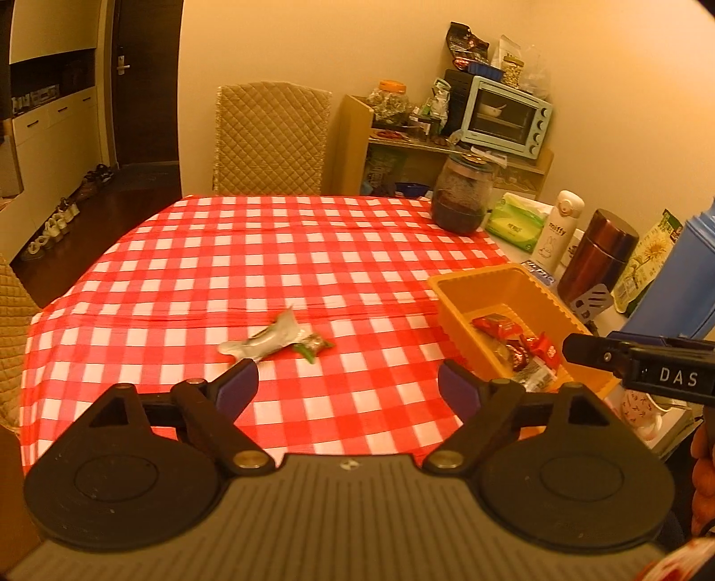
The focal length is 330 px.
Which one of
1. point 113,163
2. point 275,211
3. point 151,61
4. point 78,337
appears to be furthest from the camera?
point 113,163

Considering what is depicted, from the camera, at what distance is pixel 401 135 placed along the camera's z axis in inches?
44.50

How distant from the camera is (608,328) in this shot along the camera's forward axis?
0.526m

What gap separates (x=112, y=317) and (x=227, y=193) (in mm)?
925

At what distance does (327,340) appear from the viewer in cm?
41.8

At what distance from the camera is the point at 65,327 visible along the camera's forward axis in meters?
0.337

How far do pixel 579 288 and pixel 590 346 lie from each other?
0.476 metres

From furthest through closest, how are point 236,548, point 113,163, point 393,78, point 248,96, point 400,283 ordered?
point 113,163 > point 393,78 > point 248,96 > point 400,283 > point 236,548

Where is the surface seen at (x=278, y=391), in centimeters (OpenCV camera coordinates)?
(-7.6, 12.0, 34.8)

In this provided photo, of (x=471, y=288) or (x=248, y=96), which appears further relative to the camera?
(x=248, y=96)

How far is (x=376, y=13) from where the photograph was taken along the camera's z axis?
3.525ft

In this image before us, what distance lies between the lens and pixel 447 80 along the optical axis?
48.54 inches

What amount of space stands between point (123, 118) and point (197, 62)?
1977 mm

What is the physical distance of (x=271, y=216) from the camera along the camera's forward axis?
64.4 centimetres

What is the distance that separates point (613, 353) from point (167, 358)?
42.9 cm

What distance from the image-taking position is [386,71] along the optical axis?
1247 millimetres

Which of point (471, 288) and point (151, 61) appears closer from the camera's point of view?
point (471, 288)

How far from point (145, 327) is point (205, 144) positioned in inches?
46.56

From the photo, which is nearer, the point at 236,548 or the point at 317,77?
the point at 236,548

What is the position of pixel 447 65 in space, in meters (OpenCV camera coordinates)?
(0.464, -1.003, 1.262)

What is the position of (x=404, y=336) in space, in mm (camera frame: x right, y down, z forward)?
(76, 73, 442)

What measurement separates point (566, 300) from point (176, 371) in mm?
679

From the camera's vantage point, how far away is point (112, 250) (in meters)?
0.486
